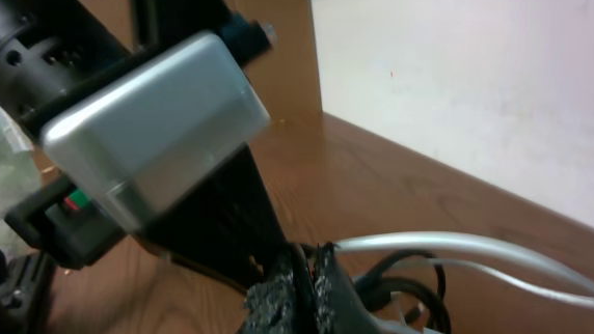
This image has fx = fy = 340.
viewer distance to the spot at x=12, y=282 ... 507 millimetres.
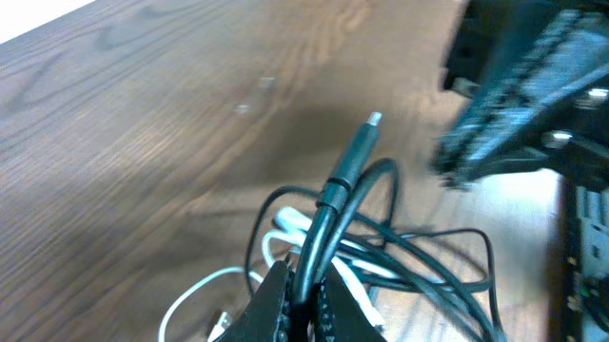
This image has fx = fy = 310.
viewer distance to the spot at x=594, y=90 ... 110 millimetres.
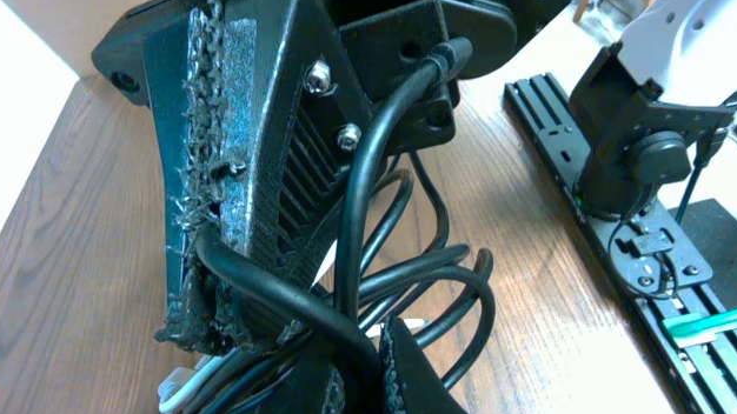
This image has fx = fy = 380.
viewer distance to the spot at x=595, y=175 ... 338 millimetres.
